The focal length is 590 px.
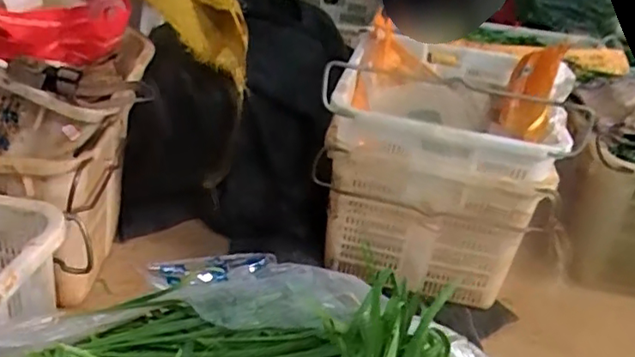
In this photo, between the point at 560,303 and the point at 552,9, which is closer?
the point at 560,303

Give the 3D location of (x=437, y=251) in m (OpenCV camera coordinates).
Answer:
(0.242, 0.147, 1.183)

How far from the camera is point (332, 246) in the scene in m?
1.230

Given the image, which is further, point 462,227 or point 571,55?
point 571,55

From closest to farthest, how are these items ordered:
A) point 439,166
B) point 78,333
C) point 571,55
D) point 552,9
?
point 78,333 < point 439,166 < point 571,55 < point 552,9

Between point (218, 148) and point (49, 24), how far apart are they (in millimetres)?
395

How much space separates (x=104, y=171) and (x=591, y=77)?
1286 millimetres

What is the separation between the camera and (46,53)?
0.937 metres

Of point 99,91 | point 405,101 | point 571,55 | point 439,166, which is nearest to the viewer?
point 99,91

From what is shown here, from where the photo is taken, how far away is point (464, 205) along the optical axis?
3.665ft

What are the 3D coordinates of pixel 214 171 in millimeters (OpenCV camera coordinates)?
(-216, -15, 1223)

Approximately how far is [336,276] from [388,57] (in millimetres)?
949

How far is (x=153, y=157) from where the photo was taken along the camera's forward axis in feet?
3.844

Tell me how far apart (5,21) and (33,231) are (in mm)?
331

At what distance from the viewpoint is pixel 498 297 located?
1.292 m

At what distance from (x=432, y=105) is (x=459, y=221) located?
345 mm

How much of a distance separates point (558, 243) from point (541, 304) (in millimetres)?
136

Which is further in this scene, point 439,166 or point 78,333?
point 439,166

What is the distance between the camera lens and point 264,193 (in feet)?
4.114

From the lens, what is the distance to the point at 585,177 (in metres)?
1.307

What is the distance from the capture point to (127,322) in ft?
2.289

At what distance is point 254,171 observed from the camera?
3.974 feet

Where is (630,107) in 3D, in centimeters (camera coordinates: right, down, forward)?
(72.7, -16.5, 136.1)
